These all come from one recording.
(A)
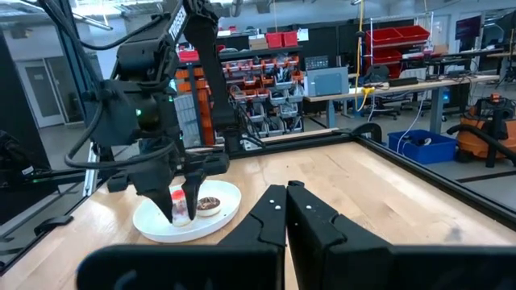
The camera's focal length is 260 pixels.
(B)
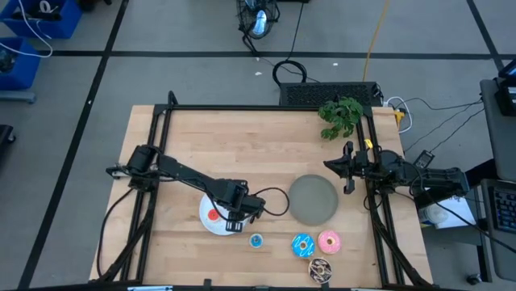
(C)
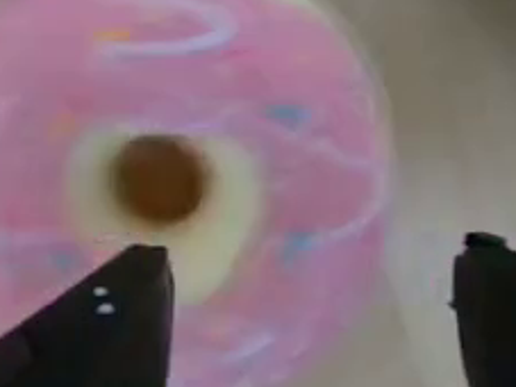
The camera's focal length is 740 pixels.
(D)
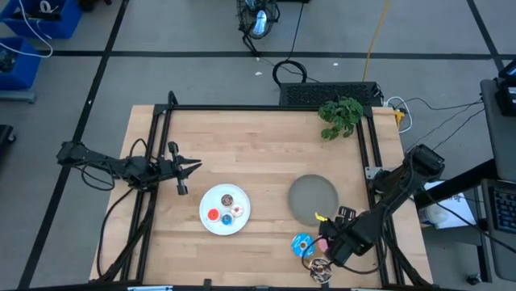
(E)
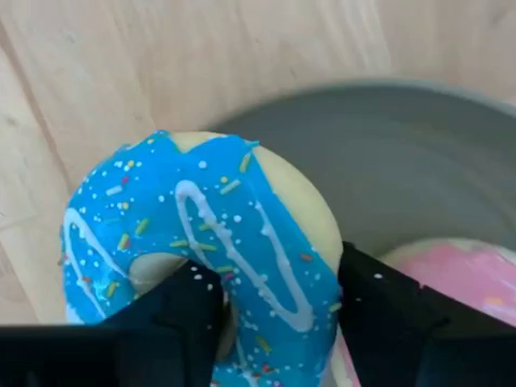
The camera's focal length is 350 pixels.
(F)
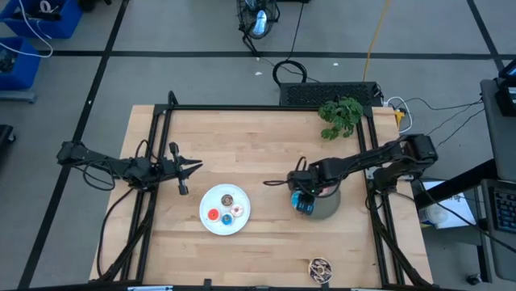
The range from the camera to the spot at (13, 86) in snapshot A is 2.1 meters.
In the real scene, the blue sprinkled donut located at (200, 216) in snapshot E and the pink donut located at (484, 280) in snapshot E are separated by 0.1 meters, point to point.
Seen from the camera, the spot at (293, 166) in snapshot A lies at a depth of 0.6 meters.
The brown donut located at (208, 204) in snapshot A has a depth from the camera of 0.5 meters.
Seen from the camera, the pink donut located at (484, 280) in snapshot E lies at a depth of 0.1 meters.
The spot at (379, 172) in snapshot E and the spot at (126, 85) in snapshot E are 0.1 meters apart.
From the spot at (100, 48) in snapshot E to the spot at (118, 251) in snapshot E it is 0.1 meters.
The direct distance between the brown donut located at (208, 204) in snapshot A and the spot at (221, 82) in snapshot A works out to 0.3 meters.
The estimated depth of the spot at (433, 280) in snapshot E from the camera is 0.1 meters.
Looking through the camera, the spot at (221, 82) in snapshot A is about 0.6 meters away.
